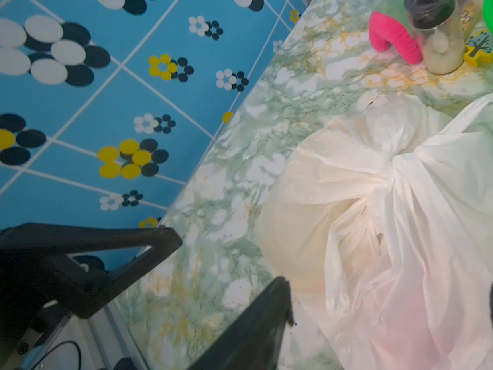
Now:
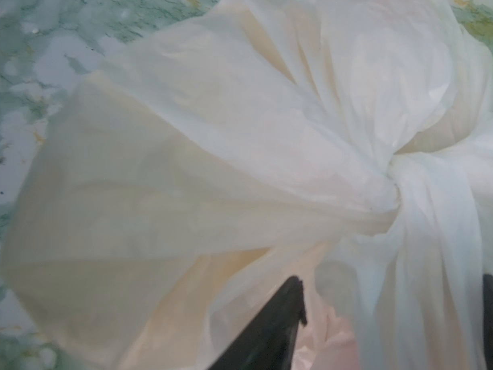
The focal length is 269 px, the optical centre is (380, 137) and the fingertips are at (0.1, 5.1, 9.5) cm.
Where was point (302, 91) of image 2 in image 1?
[357, 139]
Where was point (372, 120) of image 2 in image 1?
[380, 143]
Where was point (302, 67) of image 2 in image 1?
[358, 133]
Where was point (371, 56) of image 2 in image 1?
[379, 124]
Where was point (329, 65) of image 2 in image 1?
[368, 131]
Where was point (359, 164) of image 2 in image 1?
[377, 156]
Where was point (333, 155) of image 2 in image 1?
[367, 155]
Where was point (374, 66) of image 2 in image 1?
[380, 127]
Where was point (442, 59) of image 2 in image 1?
[403, 119]
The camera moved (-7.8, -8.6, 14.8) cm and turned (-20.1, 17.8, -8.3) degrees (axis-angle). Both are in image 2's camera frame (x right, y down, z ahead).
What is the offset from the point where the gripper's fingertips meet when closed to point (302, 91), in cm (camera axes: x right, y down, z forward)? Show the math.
In image 1: (357, 139)
Lens distortion: small, but non-square pixels can throw off triangulation
Estimated depth ~ 10.8 cm
Right of the camera ~ -3.1 cm
Down from the camera ~ -1.7 cm
Offset = (right, down, depth) - fingertips = (-3.1, -1.7, 10.8) - (0.1, 5.1, 9.5) = (-3.2, -6.8, 1.3) cm
Between the fingers? no
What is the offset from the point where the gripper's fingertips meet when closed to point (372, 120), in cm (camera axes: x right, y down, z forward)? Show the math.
In image 1: (380, 143)
Lens distortion: small
Corrected for the turn = (380, 143) rotated by (20.1, -17.8, 8.3) degrees = (297, 36)
Disparity in y = 36 - 120 = -84 px
Pixels from centre = 36 - 137 = -101 px
Depth = (focal length * move down - pixels from centre * move ahead) / disparity = (269 * (-8.6) - (-101) * 14.8) / (-84) = (-2313.4 - (-1494.8)) / (-84) = -818.6 / (-84) = 9.7 cm
Right of the camera = (x - centre x) * depth / focal length = (372 - 380) * 9.7 / 269 = -0.3 cm
Down from the camera = (y - centre y) * depth / focal length = (120 - 137) * 9.7 / 269 = -0.6 cm
Offset = (right, down, depth) - fingertips = (-0.3, -0.6, 9.7) - (0.1, 5.1, 9.5) = (-0.4, -5.7, 0.2) cm
Between the fingers? no
